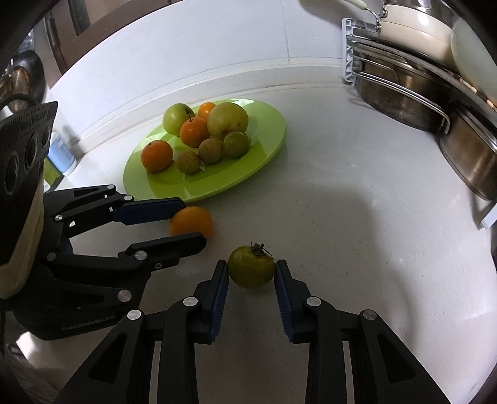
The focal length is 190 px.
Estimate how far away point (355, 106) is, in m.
0.26
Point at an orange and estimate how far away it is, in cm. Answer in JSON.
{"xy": [190, 219], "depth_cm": 13.9}
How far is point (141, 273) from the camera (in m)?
0.09
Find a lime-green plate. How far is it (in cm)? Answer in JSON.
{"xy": [266, 122], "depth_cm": 22.0}
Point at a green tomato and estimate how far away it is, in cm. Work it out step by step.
Position in the image: (251, 267)
Edges: (248, 245), (254, 288)
Apparent size = √((254 − 248)² + (288 − 245)²) = 43 px
Actual size ≈ 2.7 cm
Depth = focal length × actual size ÷ apparent size = 190 × 2.7 ÷ 43 = 11.9 cm
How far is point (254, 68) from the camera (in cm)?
31.2
